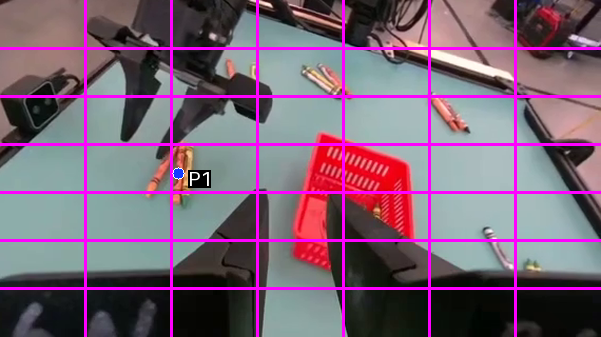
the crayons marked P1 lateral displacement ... Left by 11.1 centimeters.
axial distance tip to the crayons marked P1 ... 25.2 centimeters.
